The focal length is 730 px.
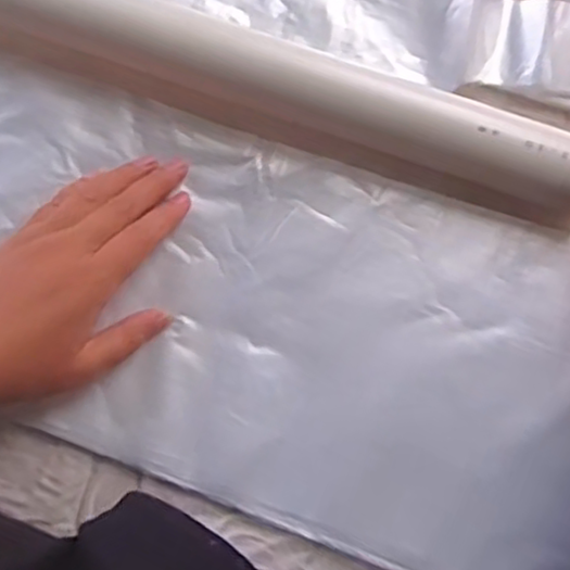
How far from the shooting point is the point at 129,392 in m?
0.38

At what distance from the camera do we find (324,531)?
0.39m

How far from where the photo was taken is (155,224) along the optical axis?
1.211ft

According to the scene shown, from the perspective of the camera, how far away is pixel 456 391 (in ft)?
1.30

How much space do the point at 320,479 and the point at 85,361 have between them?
5.26 inches

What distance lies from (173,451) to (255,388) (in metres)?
0.05

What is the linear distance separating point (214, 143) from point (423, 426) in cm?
18.1

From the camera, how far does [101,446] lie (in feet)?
1.24

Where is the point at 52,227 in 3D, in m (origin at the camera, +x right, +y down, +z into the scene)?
(-0.116, -0.029, 0.352)

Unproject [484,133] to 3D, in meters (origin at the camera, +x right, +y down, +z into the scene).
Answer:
(0.098, -0.077, 0.373)

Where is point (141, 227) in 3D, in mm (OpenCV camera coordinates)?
(-73, -29, 364)

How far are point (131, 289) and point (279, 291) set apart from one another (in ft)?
0.26

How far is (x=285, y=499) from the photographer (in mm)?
388

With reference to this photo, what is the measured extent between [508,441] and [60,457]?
22.5 cm

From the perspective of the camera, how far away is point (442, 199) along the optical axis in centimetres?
40.4

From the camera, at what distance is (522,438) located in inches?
15.43

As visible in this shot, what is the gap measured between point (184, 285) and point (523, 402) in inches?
7.09

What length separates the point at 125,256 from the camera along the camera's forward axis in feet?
1.18
